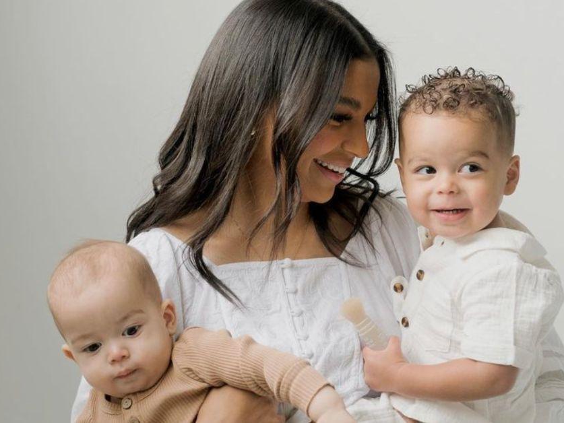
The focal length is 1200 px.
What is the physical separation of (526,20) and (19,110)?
163cm

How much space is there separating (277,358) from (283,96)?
0.60 m

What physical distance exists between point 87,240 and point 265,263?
1.31 ft

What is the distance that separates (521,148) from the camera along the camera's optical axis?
3894 mm

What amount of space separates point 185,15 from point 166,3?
0.07 metres

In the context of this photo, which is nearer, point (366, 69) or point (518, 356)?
point (518, 356)

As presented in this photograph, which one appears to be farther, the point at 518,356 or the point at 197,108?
the point at 197,108

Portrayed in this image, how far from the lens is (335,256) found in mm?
2639

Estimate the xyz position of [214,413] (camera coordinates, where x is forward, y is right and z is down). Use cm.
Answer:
(224, -12, 38)

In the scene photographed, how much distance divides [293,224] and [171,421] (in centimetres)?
58

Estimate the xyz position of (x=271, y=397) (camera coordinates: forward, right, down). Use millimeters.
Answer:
(2300, -19, 356)

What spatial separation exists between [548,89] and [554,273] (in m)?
1.77

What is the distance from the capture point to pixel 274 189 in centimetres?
261

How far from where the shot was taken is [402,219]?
277 cm

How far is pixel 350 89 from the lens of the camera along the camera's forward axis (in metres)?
2.52

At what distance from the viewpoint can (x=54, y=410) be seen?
12.7 feet

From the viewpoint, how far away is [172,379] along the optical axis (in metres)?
2.27

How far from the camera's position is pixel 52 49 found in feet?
12.3

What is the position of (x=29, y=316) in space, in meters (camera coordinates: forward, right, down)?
(3.81, -0.80, 0.33)

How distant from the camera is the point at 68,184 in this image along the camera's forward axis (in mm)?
3822
